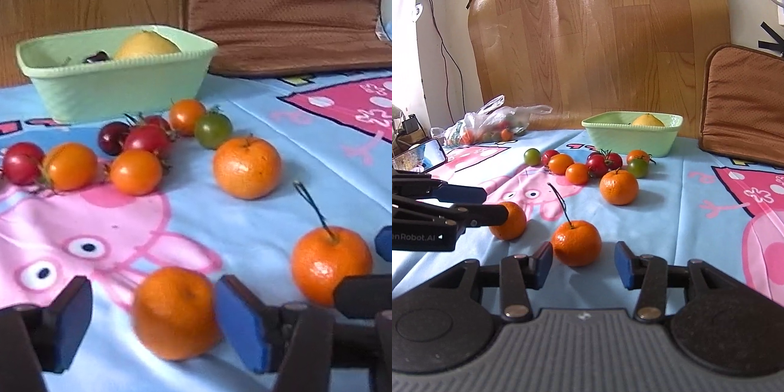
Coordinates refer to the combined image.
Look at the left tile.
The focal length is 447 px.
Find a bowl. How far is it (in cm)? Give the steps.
Position in the image: (83, 97)
Edge pixels: (32, 84), (211, 60)
Size in the image = √((211 − 32)² + (84 − 60)²) = 181 px
Actual size ≈ 15.3 cm
Distance = focal length × actual size / size in the image = 447 × 15.3 / 181 = 37.8 cm
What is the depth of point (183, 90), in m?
0.385
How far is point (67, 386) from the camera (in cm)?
15.7
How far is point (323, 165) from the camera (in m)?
0.298
